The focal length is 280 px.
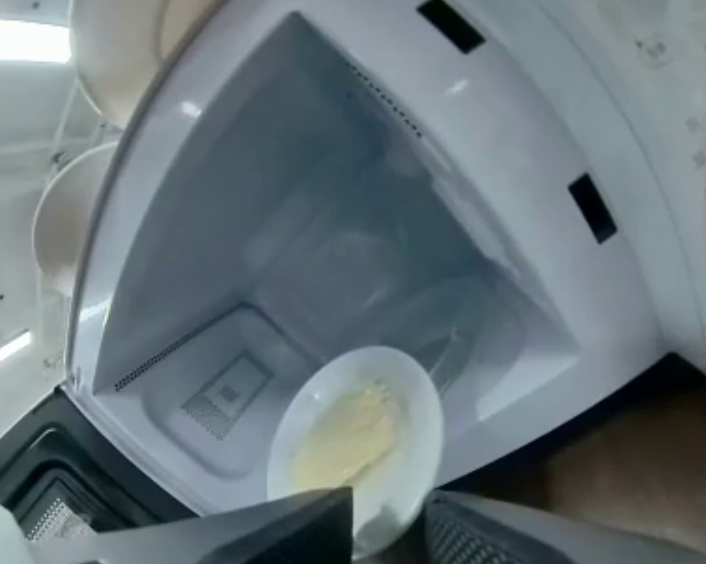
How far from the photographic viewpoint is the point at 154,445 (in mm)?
183

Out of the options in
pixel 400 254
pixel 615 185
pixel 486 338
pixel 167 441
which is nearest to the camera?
pixel 615 185

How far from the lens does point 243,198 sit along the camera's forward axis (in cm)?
20.1

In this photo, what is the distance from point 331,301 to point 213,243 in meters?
0.209

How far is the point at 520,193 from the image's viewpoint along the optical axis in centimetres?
8.5

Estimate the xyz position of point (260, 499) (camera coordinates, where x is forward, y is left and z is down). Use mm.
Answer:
(199, 89, 186)

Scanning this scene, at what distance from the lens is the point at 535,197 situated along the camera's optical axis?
84 millimetres

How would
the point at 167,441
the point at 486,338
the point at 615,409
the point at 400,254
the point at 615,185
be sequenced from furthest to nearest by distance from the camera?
the point at 400,254
the point at 167,441
the point at 486,338
the point at 615,409
the point at 615,185

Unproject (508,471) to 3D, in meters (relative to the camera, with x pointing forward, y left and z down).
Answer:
(0.115, -0.084, 0.100)

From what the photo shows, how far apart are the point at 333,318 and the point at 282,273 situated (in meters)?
0.095

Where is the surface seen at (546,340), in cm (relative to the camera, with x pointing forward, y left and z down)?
(11.4, -9.2, 2.4)

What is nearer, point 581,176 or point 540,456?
point 581,176

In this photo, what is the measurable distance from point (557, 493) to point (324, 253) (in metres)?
0.354

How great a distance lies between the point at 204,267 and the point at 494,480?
10.63 inches

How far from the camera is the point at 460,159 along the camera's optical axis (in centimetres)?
8.8

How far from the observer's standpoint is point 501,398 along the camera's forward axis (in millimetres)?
108

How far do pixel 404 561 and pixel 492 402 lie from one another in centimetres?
10.9

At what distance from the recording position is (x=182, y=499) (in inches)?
6.71

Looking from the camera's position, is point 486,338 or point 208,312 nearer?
point 486,338

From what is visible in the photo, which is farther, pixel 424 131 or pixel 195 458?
pixel 195 458

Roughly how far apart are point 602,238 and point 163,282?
9.41 inches

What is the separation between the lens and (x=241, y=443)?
0.260 meters

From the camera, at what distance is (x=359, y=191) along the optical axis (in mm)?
348
